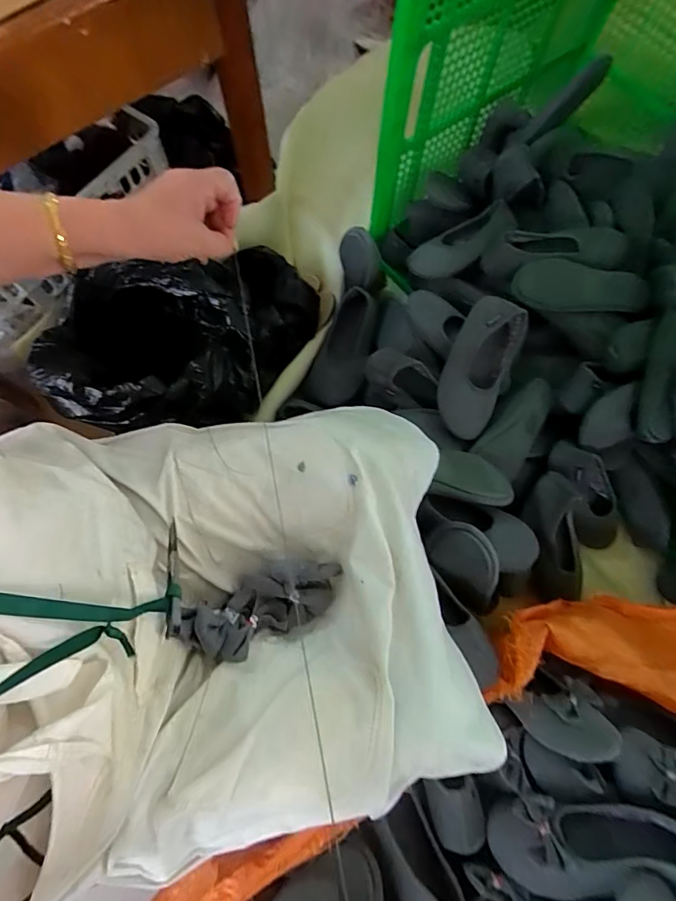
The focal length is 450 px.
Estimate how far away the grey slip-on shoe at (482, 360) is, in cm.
74.4
